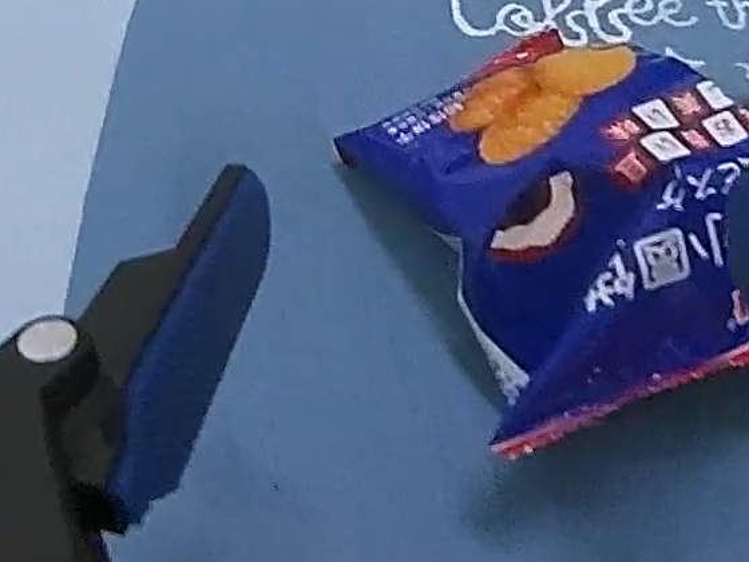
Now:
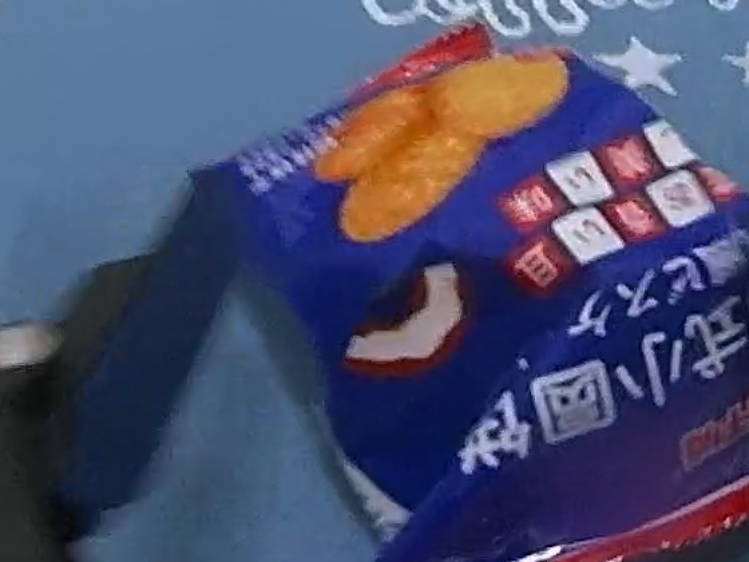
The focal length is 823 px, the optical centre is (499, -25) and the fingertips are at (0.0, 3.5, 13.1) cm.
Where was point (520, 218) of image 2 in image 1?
[616, 139]
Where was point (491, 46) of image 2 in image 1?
[566, 46]
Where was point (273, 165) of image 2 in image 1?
[413, 125]
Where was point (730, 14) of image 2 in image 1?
[740, 32]
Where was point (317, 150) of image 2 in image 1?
[448, 112]
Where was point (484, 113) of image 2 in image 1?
[577, 80]
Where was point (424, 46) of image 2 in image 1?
[512, 48]
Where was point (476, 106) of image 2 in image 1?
[570, 76]
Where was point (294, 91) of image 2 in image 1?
[405, 82]
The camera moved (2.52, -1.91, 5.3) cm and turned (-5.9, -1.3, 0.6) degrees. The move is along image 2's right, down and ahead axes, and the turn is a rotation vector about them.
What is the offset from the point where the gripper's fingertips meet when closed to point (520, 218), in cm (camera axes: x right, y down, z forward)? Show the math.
Match in image 1: (616, 139)
Lens distortion: small
With the camera's turn undone = (616, 139) rotated by (5.9, 1.3, -0.6) degrees = (634, 51)
Disparity in y = 51 - 218 = -167 px
Pixels from centre = 51 - (-25) = 76 px
Depth = (focal length × move down - pixels from centre × move ahead) / disparity = (823 × (-1.91) - 76 × 5.3) / (-167) = (-1571.93 - 402.8) / (-167) = -1974.73 / (-167) = 11.8 cm
Right of the camera = (x - centre x) × depth / focal length = (520 - 499) × 11.8 / 823 = 0.3 cm
Down from the camera = (y - centre y) × depth / focal length = (218 - (-25)) × 11.8 / 823 = 3.5 cm
From the fingertips = (right, down, depth) - fingertips = (0.3, 3.5, 11.8) - (0.0, 3.5, 13.1) = (0.3, 0.0, -1.3) cm
Between the fingers? yes
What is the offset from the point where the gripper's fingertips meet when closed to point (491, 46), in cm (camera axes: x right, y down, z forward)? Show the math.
Match in image 1: (566, 46)
Lens distortion: small
With the camera's turn undone = (566, 46) rotated by (5.9, 1.3, -0.6) degrees = (585, -40)
Disparity in x = 585 - 491 = 94 px
Pixels from centre = 585 - 499 = 86 px
Depth = (focal length × move right - pixels from centre × move ahead) / disparity = (823 × 2.52 - 86 × 5.3) / 94 = (2073.96 - 455.8) / 94 = 1618.16 / 94 = 17.2 cm
Right of the camera = (x - centre x) × depth / focal length = (491 - 499) × 17.2 / 823 = -0.2 cm
Down from the camera = (y - centre y) × depth / focal length = (46 - (-25)) × 17.2 / 823 = 1.5 cm
From the fingertips = (right, down, depth) - fingertips = (-0.2, 1.5, 17.2) - (0.0, 3.5, 13.1) = (-0.2, -2.0, 4.1) cm
Between the fingers? no
